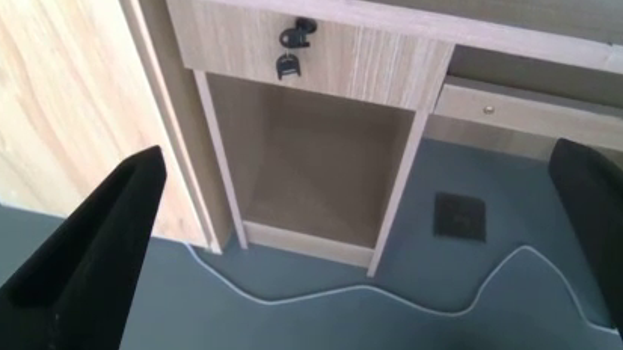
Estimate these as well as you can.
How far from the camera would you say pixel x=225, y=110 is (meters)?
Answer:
0.740 meters.
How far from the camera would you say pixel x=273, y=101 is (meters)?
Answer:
1.025 meters.
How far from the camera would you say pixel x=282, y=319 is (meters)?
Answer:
1.041 meters.
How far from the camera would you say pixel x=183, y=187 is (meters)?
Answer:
0.817 meters.
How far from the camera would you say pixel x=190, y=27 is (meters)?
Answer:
0.545 meters.
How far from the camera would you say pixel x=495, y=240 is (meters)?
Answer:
1.131 meters.
